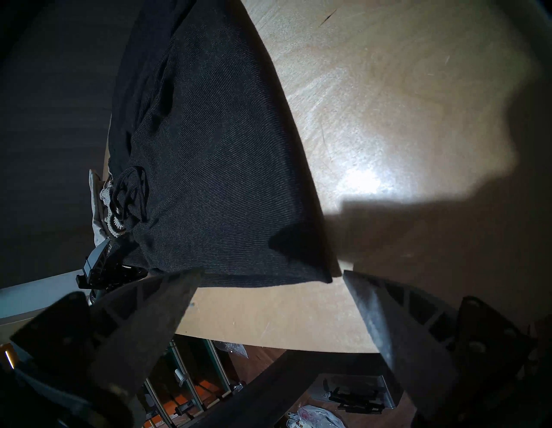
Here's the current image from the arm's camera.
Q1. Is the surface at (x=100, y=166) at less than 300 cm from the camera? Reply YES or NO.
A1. YES

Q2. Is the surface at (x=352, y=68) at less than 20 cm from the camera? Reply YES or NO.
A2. YES

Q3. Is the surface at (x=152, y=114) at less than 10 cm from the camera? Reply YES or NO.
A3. NO

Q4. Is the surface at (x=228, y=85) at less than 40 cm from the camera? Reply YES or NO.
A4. YES

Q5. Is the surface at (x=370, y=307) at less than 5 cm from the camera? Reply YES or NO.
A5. NO

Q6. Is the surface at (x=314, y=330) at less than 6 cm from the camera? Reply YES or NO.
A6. NO

